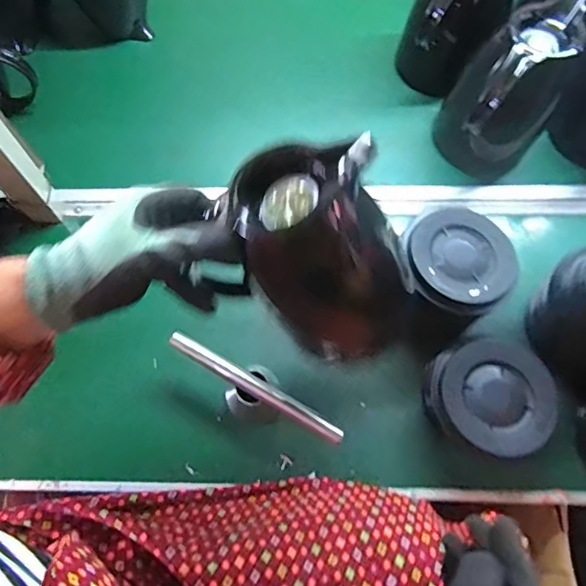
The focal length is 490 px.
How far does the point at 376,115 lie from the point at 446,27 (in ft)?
0.49

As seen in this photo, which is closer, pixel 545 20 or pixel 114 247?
pixel 114 247

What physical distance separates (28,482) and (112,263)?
0.37 metres

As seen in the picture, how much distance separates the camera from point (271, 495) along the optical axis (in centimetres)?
50.5

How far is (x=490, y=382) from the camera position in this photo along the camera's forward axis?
21.54 inches

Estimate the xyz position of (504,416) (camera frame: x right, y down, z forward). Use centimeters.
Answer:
(20.6, 11.7, 53.7)

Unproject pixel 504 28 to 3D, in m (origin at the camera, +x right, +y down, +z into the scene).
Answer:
(0.237, -0.300, 0.551)

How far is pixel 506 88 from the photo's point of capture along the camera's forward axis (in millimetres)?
529

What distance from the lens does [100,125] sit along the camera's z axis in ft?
2.50

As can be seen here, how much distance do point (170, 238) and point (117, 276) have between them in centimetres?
4.2

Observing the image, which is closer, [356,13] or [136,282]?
[136,282]

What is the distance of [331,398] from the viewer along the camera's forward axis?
0.60 metres

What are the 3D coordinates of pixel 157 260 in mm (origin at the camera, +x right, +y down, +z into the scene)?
(-91, -23, 319)

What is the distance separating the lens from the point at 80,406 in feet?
1.91

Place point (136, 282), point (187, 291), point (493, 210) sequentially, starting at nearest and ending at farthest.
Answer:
point (136, 282)
point (187, 291)
point (493, 210)

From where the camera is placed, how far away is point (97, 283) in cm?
30.5

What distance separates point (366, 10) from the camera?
0.78m

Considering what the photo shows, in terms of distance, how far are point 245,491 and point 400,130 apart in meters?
0.54

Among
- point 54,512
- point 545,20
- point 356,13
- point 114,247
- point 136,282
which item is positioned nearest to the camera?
point 114,247

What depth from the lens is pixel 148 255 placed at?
0.31m

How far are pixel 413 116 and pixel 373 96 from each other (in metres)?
0.07

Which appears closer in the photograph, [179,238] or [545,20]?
[179,238]

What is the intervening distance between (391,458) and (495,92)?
41.2cm
